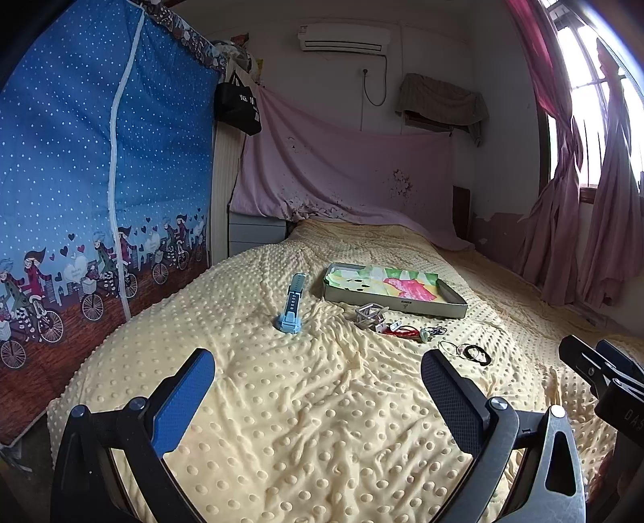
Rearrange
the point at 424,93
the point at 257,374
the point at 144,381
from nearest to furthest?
the point at 144,381, the point at 257,374, the point at 424,93

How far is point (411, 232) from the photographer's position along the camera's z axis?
1466 millimetres

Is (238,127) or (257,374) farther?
(238,127)

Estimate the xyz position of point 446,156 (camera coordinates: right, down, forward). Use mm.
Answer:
(1085, -1046, 1694)

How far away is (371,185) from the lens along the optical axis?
1794 millimetres

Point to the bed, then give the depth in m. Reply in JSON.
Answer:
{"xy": [322, 422], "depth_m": 0.241}

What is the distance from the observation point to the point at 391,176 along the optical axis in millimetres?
1779

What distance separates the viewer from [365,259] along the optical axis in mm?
933

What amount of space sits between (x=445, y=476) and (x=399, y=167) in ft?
6.61

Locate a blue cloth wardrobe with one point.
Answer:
(93,193)

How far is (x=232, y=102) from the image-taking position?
3.537 feet

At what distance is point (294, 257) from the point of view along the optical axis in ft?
2.65

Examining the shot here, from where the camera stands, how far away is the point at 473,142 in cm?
158.5

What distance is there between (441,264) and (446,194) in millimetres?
1125

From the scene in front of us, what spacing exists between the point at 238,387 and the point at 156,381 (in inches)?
3.98

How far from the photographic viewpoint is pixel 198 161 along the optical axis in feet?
3.40

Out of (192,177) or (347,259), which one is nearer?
(347,259)

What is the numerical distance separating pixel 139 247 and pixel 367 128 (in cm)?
184.8

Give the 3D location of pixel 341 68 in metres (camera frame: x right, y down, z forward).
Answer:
(0.200, -1.847, 1.564)
